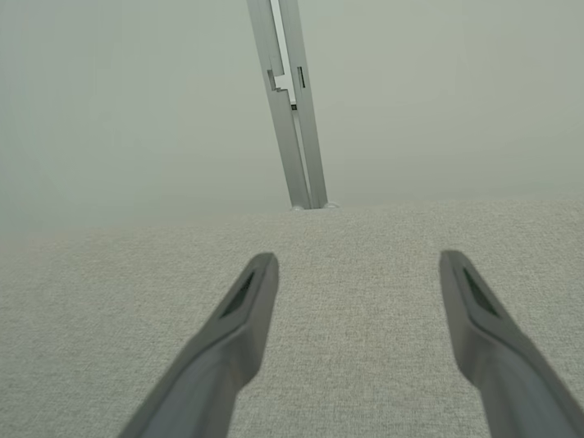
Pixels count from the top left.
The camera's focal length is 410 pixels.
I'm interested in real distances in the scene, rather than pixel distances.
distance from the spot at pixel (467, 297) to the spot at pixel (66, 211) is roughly 41.2 inches
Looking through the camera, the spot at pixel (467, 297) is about 3.3 inches away.
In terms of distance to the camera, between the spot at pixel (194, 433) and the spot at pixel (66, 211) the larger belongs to the spot at pixel (66, 211).
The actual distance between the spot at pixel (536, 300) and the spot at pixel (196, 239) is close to 13.7 inches.
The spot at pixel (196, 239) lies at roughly 18.6 inches from the camera.
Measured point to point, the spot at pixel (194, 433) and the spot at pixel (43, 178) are 40.7 inches apart.
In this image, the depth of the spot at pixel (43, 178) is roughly 37.4 inches.
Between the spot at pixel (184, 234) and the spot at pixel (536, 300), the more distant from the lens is the spot at pixel (184, 234).
